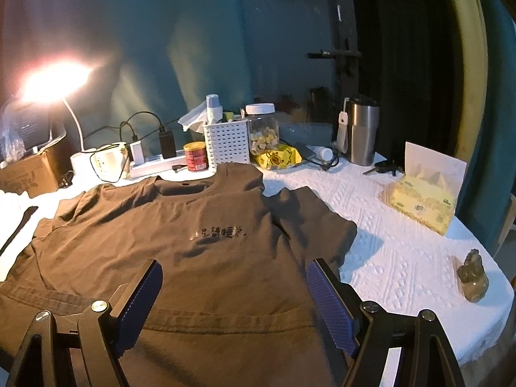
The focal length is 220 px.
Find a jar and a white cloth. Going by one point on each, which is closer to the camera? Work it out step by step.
Jar: at (262, 122), depth: about 46.8 cm
White cloth: at (398, 263), depth: about 22.1 cm
Depths: 22.1 < 46.8
Closer to the camera: white cloth
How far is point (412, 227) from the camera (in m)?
0.269
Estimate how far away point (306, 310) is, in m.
0.181
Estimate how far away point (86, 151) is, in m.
0.571
